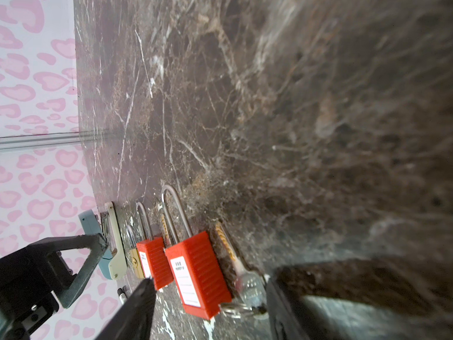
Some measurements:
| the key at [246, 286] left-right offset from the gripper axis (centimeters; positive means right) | +2 |
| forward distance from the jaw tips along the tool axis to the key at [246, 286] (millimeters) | 13 |
